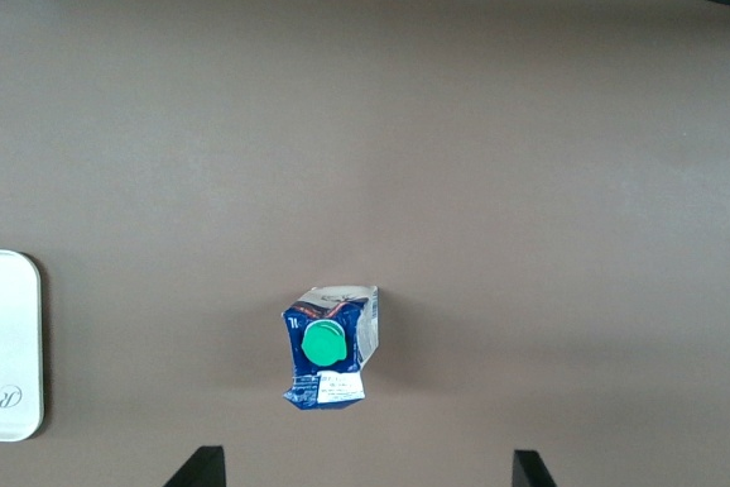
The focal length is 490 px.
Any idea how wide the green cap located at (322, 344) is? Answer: 0.032 meters.
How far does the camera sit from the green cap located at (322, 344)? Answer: 0.362 meters.
